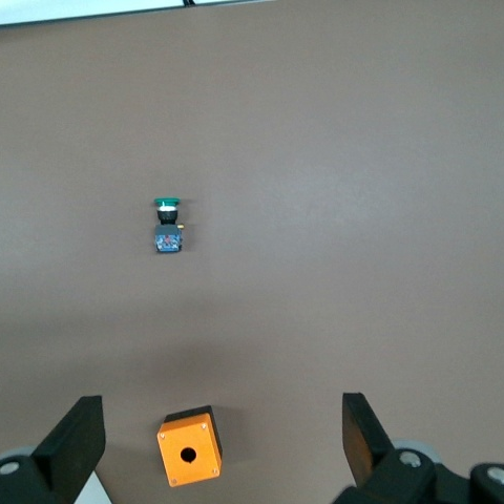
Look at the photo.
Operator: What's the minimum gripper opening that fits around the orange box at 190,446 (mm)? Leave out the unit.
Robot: 81
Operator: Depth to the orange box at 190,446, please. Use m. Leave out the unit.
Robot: 0.552
